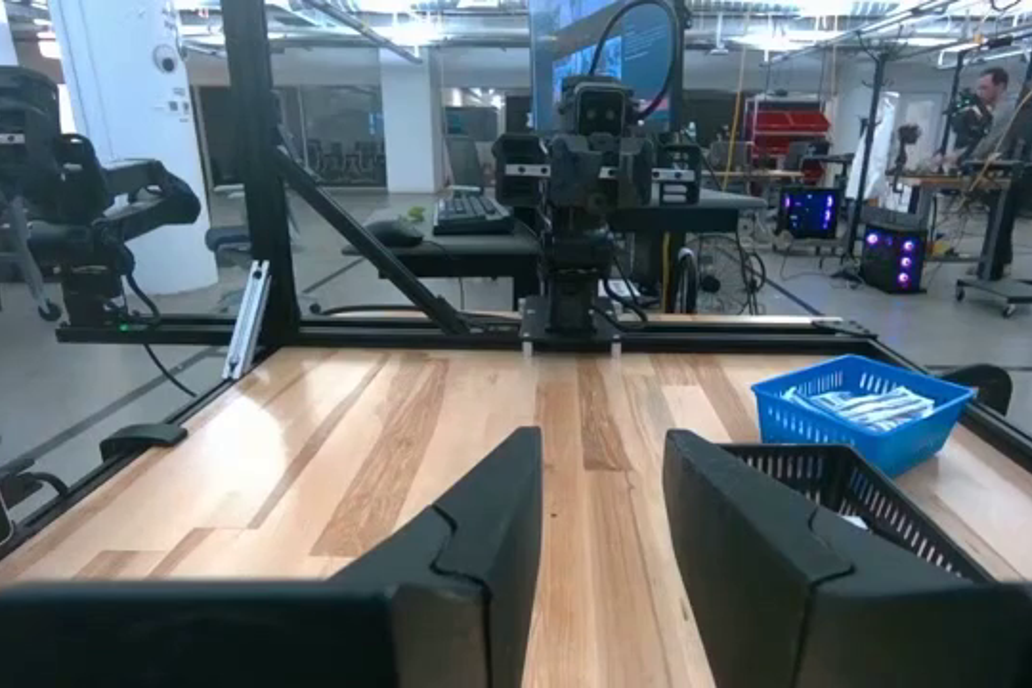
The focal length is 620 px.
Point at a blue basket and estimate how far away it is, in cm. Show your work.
Position in the image: (899, 448)
Edges: (755, 384), (947, 435)
Span in pixels = sqrt((947 - 755)**2 + (435 - 384)**2) = 199 px
Physical span ~ 15.0 cm
Distance from the camera = focal length * physical span / span in pixels = 620 * 15.0 / 199 = 46.7 cm
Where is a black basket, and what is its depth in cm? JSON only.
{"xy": [822, 471], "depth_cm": 41.7}
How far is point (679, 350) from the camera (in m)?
0.771
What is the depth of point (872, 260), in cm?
399.5
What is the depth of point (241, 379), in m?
0.648
